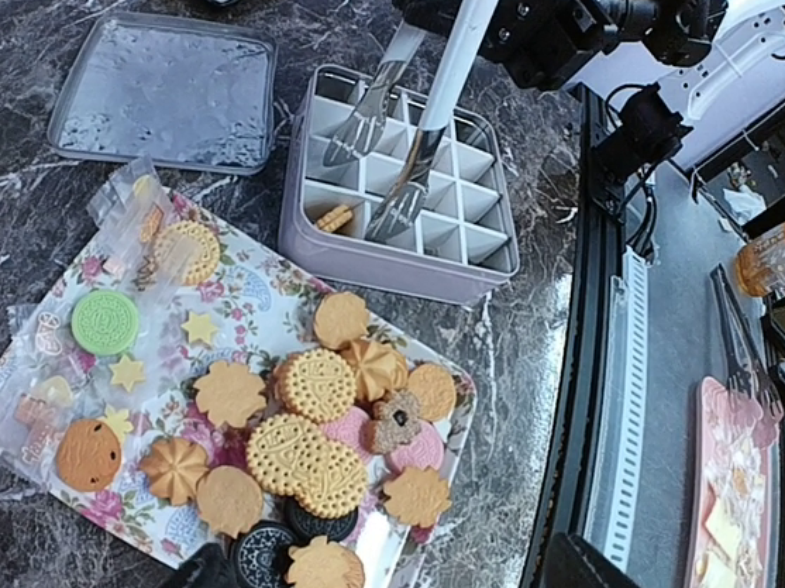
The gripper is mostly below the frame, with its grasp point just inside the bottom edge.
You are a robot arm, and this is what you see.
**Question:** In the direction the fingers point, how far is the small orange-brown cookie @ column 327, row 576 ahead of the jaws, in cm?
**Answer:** Approx. 10.8 cm

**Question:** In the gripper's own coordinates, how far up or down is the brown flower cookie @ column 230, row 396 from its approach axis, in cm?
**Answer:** Down by 7.4 cm

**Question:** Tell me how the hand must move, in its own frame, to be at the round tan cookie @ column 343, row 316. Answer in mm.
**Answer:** Left by 31 mm, down by 51 mm, forward by 239 mm

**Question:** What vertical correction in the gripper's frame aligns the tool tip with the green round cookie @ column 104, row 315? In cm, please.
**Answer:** Down by 2.5 cm

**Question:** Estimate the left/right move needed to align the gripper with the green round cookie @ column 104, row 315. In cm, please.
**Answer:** Left by 17.8 cm

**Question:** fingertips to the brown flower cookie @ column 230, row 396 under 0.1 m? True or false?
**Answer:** False

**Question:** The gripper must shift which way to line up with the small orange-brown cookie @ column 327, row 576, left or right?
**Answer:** Left

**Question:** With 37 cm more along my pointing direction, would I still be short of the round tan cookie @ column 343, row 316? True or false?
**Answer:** False

